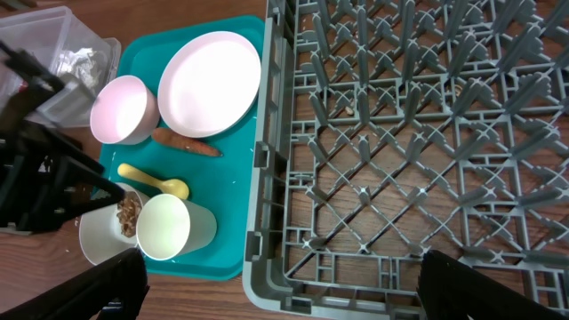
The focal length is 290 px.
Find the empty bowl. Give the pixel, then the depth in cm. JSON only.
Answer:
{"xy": [124, 108], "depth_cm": 51.6}

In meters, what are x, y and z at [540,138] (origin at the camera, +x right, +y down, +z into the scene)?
(0.226, -0.018, 0.250)

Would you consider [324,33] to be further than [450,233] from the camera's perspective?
Yes

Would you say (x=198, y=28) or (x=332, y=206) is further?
(x=198, y=28)

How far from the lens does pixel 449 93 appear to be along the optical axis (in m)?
0.35

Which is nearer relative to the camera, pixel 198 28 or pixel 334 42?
pixel 334 42

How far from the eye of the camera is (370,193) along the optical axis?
346 millimetres

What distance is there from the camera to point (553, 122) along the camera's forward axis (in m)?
0.30

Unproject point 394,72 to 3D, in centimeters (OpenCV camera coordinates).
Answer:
(14.7, -11.3, 37.6)

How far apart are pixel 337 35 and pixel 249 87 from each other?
150 millimetres

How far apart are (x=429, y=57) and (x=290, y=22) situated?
194 mm

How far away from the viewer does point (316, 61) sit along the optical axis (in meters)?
0.34

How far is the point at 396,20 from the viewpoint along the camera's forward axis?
15.44 inches

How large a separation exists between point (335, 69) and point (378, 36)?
7.1cm

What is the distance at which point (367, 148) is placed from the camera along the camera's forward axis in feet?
0.99

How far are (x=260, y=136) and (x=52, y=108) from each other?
18.9 cm

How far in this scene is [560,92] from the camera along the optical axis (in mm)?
310

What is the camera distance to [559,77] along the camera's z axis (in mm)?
312
